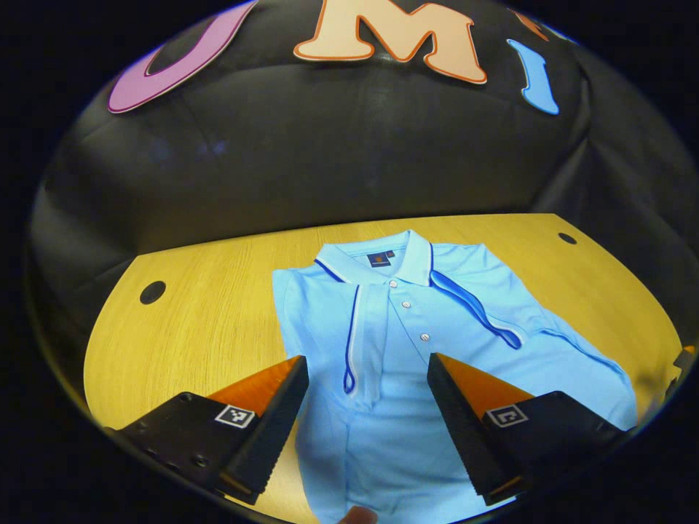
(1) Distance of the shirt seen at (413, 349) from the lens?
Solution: 20.0 centimetres
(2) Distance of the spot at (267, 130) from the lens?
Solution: 27.2 centimetres
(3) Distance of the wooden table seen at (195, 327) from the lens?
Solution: 22.0 centimetres
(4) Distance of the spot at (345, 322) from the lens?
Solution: 23.4 centimetres
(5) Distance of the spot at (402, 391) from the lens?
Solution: 16.3 centimetres
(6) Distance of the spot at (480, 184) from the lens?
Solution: 39.6 centimetres
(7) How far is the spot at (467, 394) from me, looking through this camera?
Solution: 8.3 centimetres
